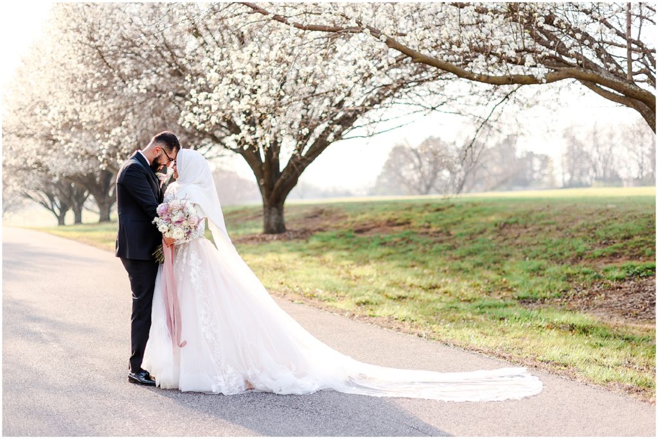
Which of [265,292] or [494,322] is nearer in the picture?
[265,292]

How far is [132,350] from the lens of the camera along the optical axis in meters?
5.34

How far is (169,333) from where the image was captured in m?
5.29

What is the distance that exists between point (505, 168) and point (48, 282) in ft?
238

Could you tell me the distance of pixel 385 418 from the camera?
4.50 meters

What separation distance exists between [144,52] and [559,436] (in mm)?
15554

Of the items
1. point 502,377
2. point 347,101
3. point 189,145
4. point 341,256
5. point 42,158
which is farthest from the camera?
point 42,158

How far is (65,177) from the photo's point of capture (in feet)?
123

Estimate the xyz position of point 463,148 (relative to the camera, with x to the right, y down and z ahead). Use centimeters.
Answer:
(347, -183, 1443)

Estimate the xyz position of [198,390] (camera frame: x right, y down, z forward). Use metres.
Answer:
(-1.18, 1.55, 5.05)

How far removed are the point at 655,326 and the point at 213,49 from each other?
1116 cm

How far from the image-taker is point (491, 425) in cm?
440

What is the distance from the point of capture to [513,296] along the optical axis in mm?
11000

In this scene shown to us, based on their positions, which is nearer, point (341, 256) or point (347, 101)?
point (347, 101)

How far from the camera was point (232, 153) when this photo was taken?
104 feet

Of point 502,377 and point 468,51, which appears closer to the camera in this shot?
point 502,377

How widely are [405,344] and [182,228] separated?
323 cm

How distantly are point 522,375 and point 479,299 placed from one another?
5218 mm

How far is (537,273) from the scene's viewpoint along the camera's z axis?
12492 millimetres

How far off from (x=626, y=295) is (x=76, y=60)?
618 inches

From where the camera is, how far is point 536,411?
15.5 feet

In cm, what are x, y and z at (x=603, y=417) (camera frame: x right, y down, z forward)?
(229, 165, 467)

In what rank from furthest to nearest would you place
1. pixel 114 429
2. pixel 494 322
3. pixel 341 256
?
pixel 341 256
pixel 494 322
pixel 114 429
